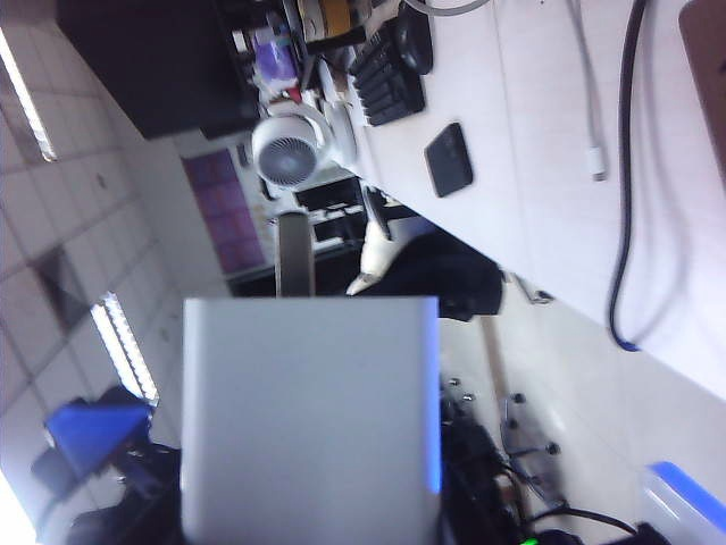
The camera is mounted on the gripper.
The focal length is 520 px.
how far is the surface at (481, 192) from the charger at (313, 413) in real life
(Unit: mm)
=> 615 millimetres.
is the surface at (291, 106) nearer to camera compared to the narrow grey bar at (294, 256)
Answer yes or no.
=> No.
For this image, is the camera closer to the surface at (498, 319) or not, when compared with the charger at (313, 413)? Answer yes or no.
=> No.
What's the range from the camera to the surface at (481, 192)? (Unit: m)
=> 0.664 metres.
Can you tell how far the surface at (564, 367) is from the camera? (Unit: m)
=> 2.335 metres.
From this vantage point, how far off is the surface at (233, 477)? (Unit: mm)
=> 84 millimetres.
